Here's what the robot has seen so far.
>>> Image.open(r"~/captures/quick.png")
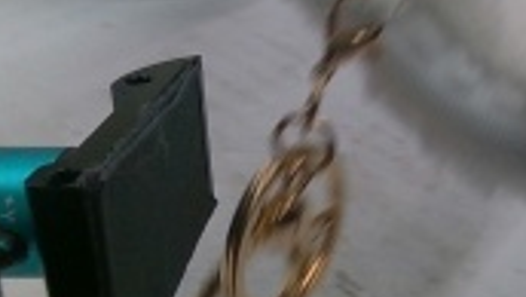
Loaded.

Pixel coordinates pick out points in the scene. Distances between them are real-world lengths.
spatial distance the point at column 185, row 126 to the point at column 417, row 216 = 130mm
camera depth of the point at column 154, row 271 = 89mm
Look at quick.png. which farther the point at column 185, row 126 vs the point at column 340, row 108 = the point at column 340, row 108
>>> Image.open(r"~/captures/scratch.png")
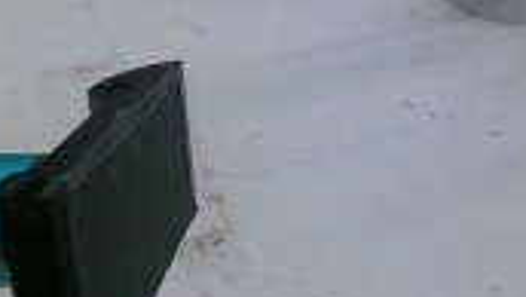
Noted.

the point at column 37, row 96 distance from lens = 250mm
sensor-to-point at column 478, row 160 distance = 223mm
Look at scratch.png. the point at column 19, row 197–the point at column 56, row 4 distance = 243mm
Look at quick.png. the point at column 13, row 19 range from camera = 241mm
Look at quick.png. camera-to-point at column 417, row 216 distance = 211mm
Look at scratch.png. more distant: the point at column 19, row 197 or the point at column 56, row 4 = the point at column 56, row 4
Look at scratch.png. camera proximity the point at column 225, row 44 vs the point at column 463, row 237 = the point at column 463, row 237
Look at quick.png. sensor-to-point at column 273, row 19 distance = 275mm
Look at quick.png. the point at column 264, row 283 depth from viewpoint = 177mm
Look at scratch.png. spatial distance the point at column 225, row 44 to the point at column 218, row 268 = 114mm
